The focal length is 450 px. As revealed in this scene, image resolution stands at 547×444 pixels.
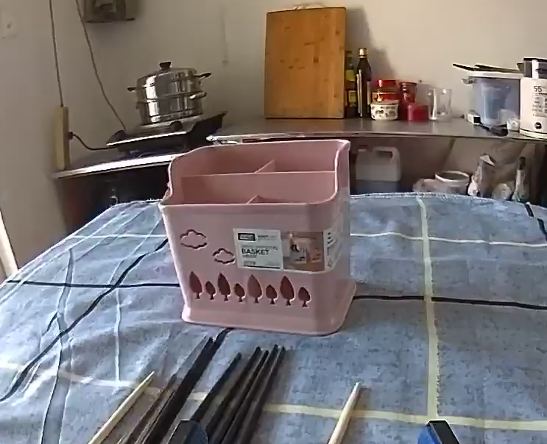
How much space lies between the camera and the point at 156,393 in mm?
302

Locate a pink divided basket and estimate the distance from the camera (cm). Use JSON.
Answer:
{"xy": [265, 266], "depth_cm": 35.4}

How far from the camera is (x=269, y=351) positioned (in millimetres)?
336

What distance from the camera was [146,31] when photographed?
1.802 m

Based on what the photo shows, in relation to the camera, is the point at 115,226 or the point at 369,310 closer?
the point at 369,310

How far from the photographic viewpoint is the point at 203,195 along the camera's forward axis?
401mm

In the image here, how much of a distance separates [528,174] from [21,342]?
1.632 metres

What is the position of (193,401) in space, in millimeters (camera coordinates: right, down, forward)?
(-56, 121, 290)

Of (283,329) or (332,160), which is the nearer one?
(283,329)

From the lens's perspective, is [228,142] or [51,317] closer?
[51,317]

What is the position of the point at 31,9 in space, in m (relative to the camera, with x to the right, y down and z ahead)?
(-0.884, -0.830, 1.368)

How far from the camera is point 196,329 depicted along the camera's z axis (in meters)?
0.378

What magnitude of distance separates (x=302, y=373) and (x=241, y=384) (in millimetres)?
43

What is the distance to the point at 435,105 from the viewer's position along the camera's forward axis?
1.526 meters

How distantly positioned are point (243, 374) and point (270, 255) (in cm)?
9.3

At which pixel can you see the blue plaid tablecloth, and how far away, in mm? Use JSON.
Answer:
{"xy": [534, 376], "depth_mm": 259}

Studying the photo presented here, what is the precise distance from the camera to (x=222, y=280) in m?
0.379

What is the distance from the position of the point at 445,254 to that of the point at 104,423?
14.91 inches

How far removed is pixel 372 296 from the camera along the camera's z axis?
0.400m
